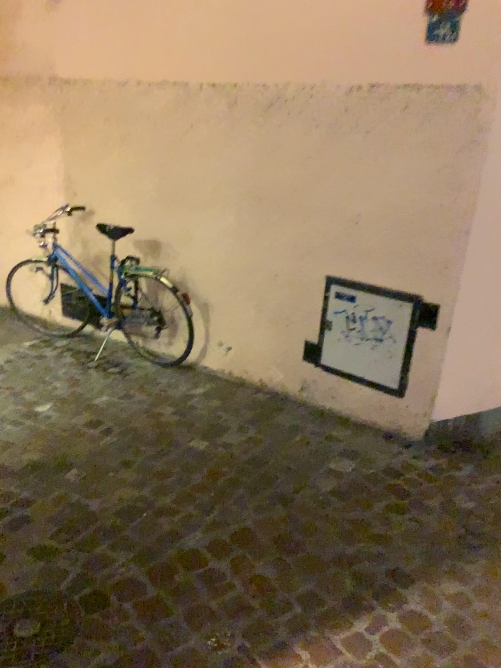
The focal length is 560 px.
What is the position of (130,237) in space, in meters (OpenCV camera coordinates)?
(-0.84, -0.63, 3.91)

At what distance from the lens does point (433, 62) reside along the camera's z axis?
7.97 feet

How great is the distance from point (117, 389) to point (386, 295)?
1.66 metres

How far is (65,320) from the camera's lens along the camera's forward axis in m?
4.61

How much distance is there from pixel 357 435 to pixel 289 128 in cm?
165

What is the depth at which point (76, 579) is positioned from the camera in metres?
1.76

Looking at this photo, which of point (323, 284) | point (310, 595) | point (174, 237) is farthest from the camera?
point (174, 237)

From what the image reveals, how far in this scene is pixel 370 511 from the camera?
2.21 meters

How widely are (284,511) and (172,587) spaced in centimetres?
57

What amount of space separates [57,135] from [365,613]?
393 centimetres

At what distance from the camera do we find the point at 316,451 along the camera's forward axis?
2.66m

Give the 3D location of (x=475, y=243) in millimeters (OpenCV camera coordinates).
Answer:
(1001, -373, 2469)

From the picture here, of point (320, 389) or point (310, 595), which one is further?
point (320, 389)

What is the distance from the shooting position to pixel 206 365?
3697 mm

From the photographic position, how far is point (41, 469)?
241cm

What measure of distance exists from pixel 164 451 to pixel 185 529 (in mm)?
623

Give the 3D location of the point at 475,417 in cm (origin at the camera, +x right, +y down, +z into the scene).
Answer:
(115, 46, 284)

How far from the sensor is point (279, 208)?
3.10 meters

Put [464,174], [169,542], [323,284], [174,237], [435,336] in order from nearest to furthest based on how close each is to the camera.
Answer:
[169,542] < [464,174] < [435,336] < [323,284] < [174,237]

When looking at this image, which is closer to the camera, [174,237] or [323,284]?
[323,284]

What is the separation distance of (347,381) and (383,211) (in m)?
0.93

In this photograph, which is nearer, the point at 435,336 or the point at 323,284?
the point at 435,336

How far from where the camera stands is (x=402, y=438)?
283cm
